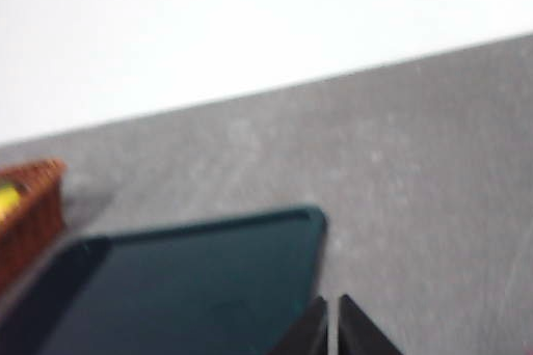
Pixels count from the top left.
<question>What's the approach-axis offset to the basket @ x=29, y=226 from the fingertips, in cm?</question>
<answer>Around 31.5 cm.</answer>
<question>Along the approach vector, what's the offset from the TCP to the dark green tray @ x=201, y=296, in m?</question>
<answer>Around 0.202 m.</answer>
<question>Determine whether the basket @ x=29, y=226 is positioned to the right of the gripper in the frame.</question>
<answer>No.</answer>
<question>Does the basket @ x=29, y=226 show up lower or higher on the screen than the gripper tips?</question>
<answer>Higher.</answer>
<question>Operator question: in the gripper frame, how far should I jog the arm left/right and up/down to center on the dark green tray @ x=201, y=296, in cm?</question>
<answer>Left: 9.9 cm, down: 12.6 cm.</answer>
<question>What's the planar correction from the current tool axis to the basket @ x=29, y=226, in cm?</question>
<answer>Left: 29.3 cm, down: 11.9 cm.</answer>
